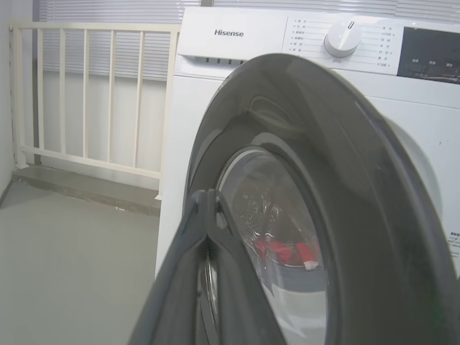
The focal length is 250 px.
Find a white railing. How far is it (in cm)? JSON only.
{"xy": [19, 26], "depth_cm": 133.9}
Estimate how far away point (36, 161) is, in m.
1.665
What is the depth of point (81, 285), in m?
0.874
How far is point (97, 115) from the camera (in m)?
1.464
